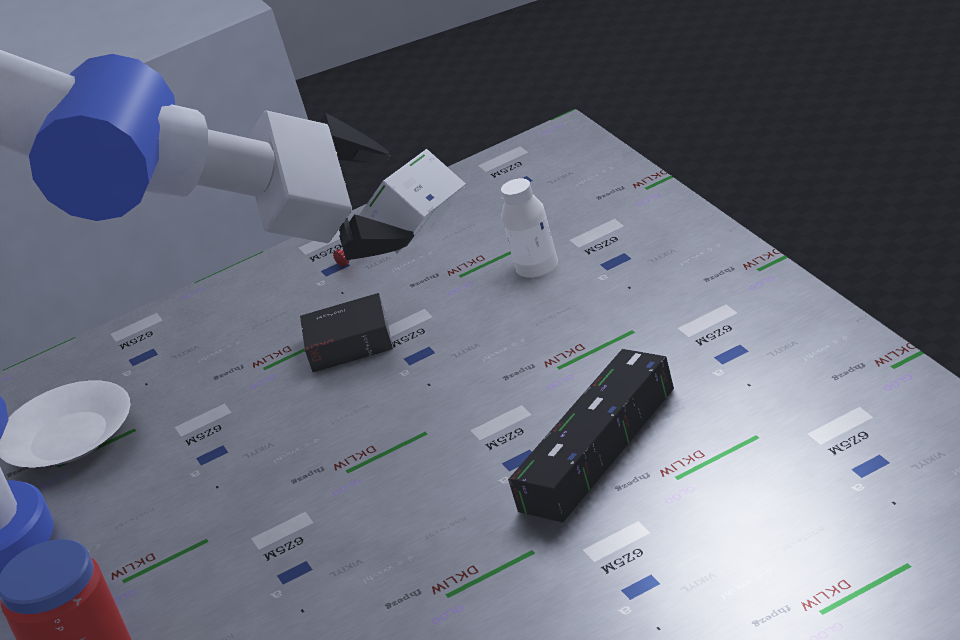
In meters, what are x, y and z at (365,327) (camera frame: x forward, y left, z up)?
(2.120, 0.115, -0.007)

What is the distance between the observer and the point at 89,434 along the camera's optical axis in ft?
6.983

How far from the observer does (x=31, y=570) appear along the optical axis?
174.1 centimetres

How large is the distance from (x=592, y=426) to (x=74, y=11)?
206.9 centimetres

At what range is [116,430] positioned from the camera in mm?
2091

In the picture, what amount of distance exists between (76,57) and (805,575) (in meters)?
2.123

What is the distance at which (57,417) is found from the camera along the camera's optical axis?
2.169 m

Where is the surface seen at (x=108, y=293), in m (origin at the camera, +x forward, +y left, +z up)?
(3.564, 0.625, 0.045)

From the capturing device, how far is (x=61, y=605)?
5.630 feet

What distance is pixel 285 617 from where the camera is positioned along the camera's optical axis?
181.8cm

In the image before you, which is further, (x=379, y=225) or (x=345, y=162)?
(x=345, y=162)

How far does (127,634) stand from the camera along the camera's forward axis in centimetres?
178.5

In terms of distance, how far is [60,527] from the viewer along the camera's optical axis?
2013 mm

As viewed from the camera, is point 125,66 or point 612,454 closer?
point 125,66

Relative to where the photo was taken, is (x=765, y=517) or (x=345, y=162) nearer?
(x=765, y=517)

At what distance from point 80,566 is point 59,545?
0.042 m

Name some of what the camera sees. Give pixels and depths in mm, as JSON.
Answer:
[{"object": "plate", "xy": [64, 424], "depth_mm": 2156}, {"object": "box", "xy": [345, 332], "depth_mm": 2122}]

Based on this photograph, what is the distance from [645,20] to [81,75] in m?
3.170
